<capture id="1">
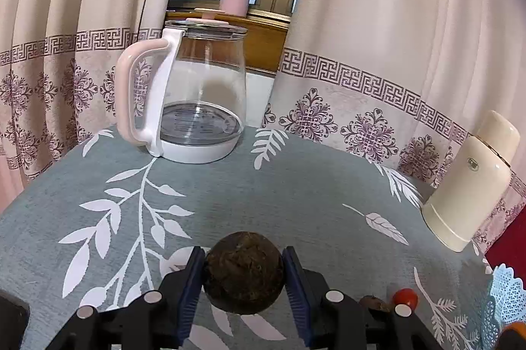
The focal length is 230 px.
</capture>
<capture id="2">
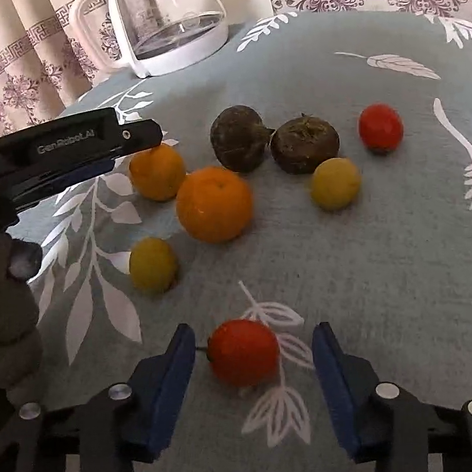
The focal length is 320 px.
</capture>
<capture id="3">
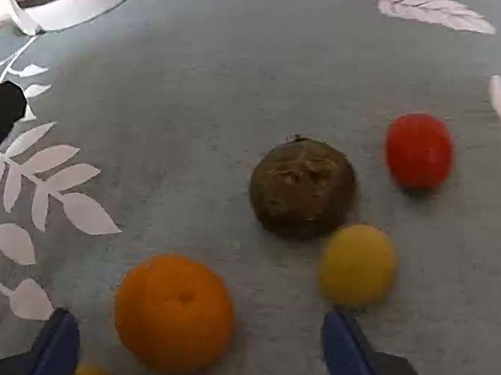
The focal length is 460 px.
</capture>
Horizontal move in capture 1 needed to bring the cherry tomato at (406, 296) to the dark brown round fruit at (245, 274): left.
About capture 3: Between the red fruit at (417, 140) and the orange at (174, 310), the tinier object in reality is the red fruit.
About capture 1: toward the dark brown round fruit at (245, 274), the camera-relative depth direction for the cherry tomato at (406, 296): closer
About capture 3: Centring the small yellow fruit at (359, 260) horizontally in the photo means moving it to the left.
